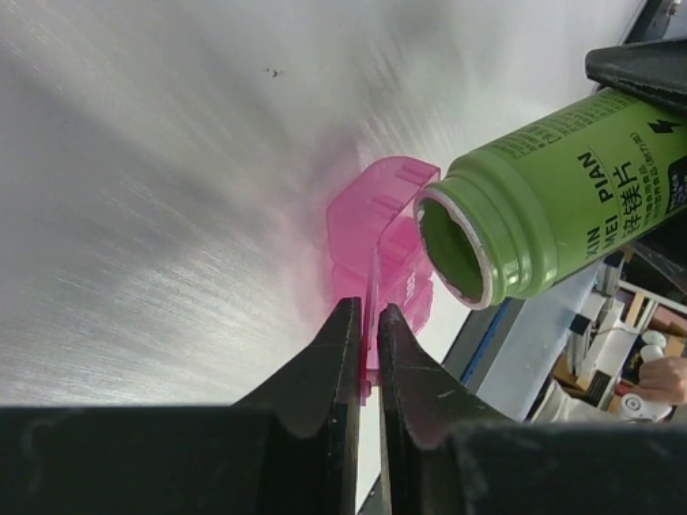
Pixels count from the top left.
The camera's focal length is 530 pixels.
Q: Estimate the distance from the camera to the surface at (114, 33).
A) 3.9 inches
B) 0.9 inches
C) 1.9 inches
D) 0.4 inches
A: A
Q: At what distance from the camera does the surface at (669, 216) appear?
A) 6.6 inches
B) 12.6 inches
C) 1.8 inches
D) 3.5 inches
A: A
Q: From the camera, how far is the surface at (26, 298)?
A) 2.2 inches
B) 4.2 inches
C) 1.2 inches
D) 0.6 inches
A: B
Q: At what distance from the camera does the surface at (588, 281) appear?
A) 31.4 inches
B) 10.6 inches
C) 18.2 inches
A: A
